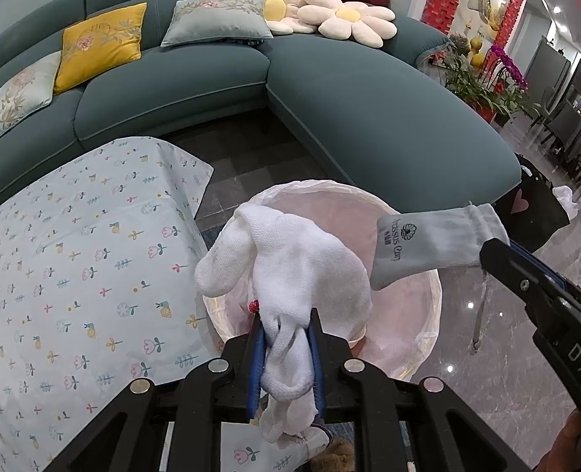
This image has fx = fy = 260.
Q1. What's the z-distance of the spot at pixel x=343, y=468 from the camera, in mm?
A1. 402

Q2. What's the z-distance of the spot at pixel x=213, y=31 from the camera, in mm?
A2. 723

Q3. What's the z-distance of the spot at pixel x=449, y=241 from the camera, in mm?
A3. 137

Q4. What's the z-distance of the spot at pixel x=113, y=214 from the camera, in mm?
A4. 290

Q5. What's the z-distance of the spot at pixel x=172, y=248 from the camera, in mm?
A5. 273

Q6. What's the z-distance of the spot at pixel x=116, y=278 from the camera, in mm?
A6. 244

